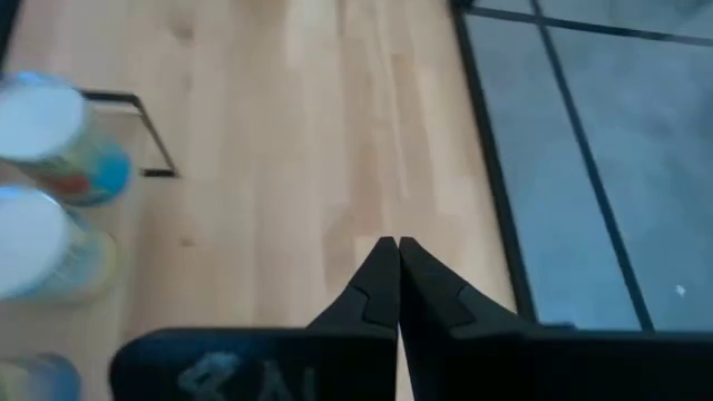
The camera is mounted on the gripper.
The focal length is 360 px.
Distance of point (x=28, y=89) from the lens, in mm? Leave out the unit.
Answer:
254
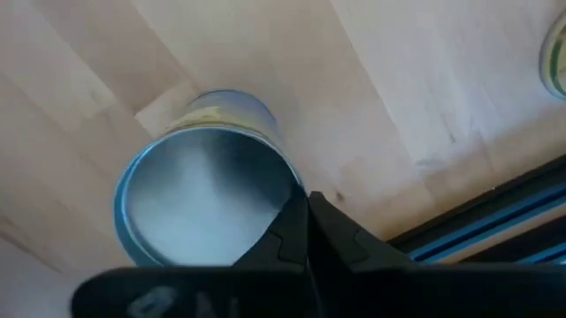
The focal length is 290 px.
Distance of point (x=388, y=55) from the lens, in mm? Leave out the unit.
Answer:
175
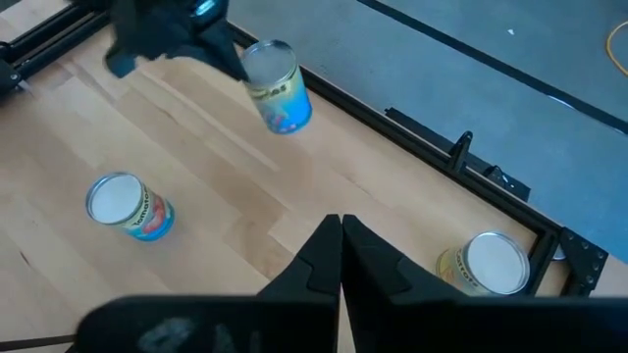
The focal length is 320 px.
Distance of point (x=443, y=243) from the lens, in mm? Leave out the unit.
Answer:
462
